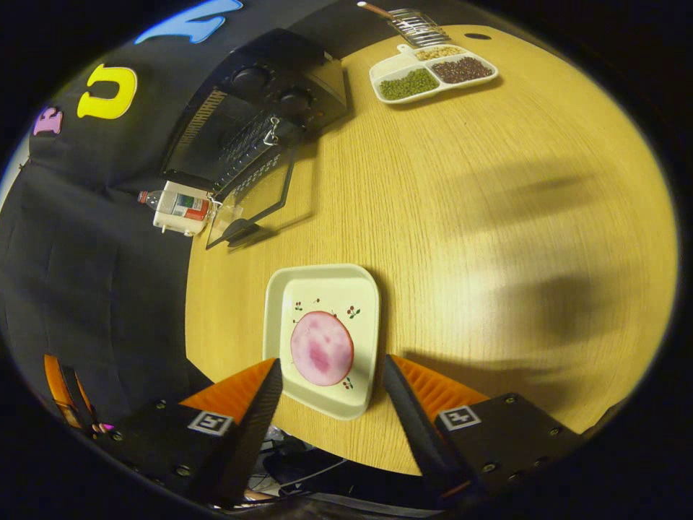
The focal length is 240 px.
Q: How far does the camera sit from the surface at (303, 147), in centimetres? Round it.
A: Roughly 31cm
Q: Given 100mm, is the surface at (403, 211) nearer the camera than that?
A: No
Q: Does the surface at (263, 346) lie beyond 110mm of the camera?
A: Yes
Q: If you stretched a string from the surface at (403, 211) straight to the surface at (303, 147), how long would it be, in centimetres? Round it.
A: Roughly 22cm
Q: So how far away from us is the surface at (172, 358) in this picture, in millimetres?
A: Roughly 850mm
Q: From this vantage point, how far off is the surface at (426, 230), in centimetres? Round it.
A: Roughly 17cm
